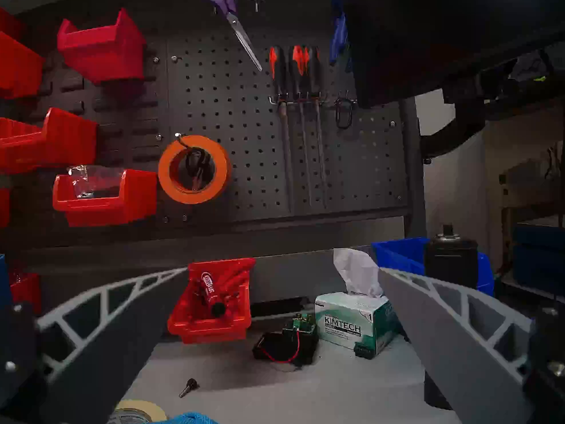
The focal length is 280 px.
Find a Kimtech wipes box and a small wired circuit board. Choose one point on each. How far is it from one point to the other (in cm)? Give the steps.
Kimtech wipes box: at (354, 324), depth ≈ 43.7 cm
Small wired circuit board: at (300, 326), depth ≈ 43.6 cm
Gap in the image plane ≈ 8.7 cm
Depth gap = 43.7 − 43.6 = 0.1 cm
Total distance = √(gap in the image plane² + depth gap²) = √(8.7² + 0.1²) = 8.7 cm
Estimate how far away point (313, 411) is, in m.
0.31
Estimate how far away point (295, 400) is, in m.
0.34
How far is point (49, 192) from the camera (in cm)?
47.8
